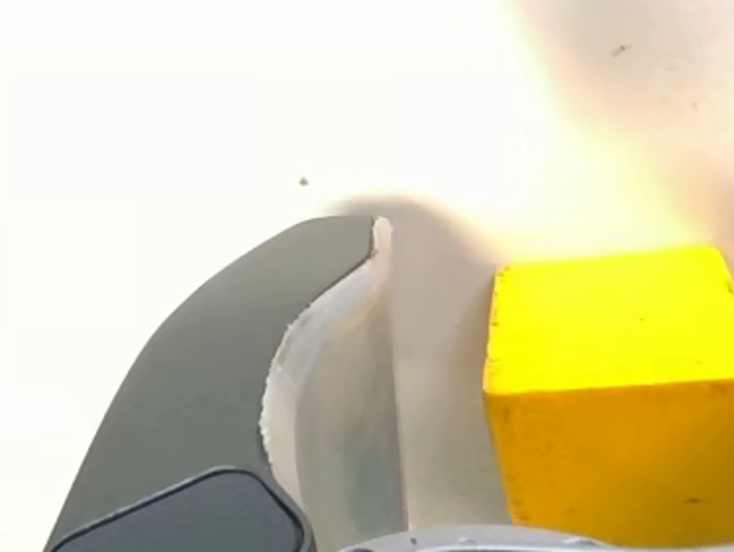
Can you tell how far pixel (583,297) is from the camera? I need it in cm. roughly 13.0 cm
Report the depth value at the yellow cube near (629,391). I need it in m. roughly 0.109 m
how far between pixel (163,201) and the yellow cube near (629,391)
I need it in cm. roughly 9.8 cm
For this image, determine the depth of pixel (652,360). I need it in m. roughly 0.112 m
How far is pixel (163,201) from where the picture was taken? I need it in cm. roughly 15.7 cm
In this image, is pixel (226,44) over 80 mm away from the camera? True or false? true
